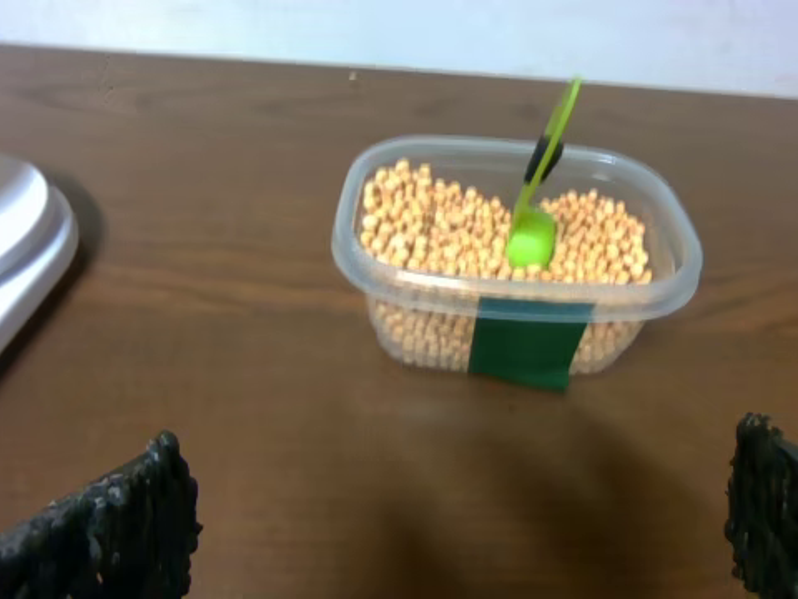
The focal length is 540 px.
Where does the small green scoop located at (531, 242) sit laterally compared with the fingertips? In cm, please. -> 3.7 centimetres right
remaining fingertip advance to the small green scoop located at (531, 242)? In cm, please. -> 17.3 centimetres
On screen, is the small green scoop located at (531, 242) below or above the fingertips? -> above
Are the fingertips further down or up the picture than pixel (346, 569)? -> up
